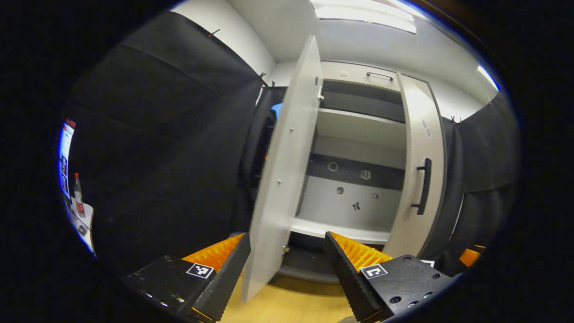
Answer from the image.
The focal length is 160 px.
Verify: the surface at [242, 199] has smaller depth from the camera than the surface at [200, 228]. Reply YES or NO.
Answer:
NO
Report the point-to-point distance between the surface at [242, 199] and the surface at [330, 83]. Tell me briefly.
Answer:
roughly 0.986 metres
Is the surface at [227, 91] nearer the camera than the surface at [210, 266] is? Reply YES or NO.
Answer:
NO
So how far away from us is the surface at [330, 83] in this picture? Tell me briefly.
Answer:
Maybe 0.514 metres.
